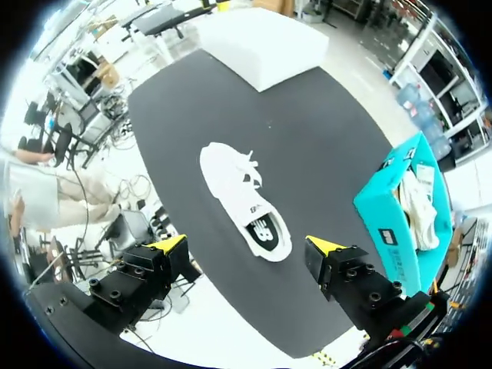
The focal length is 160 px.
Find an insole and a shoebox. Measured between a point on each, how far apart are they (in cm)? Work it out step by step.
Insole: pixel (262, 230), depth ≈ 32.5 cm
Shoebox: pixel (377, 203), depth ≈ 27.2 cm
Gap in the image plane ≈ 26.0 cm
Depth gap = 32.5 − 27.2 = 5.3 cm
Distance = √(gap in the image plane² + depth gap²) = √(26.0² + 5.3²) = 26.5 cm
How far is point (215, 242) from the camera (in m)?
0.361
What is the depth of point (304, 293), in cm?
32.4
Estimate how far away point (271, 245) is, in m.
0.315
